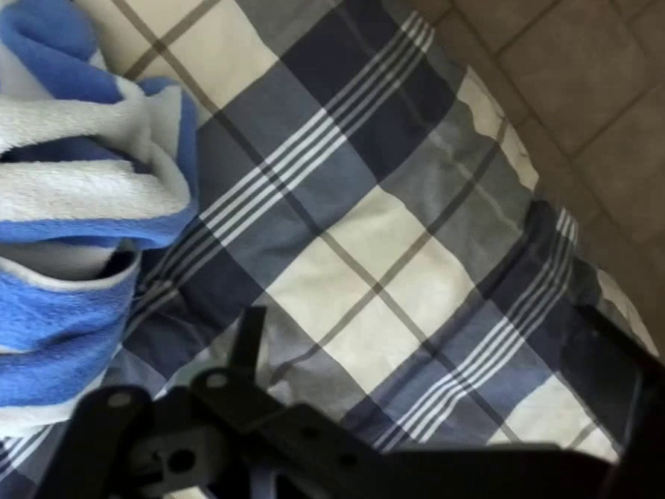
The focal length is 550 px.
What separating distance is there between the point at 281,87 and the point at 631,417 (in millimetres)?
418

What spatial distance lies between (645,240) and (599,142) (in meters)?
0.270

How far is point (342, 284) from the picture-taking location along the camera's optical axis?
500 millimetres

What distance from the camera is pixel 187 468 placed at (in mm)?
113

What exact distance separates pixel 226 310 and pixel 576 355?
1.174ft

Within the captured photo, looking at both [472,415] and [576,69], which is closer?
[472,415]

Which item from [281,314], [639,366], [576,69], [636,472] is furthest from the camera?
[576,69]

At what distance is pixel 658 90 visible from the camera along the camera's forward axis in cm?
125.8

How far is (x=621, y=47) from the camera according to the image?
4.029 feet

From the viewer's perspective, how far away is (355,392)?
515 mm

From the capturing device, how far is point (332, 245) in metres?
0.492

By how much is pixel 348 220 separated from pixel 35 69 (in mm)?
284

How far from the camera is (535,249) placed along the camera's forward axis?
1.735 feet

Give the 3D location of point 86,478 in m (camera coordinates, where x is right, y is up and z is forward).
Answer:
(-0.039, -0.036, 0.085)

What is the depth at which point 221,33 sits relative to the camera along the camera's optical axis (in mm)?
479

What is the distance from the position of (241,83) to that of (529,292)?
0.331 m

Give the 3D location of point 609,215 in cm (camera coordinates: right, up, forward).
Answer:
(64.1, 7.8, 129.3)

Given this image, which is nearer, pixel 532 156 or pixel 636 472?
pixel 636 472

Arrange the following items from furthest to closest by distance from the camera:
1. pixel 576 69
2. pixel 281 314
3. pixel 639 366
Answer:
pixel 576 69
pixel 281 314
pixel 639 366

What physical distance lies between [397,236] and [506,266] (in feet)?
0.355

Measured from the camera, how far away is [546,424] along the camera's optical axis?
0.559 meters

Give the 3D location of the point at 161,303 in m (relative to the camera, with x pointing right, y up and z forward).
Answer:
(-0.146, -0.046, 0.461)
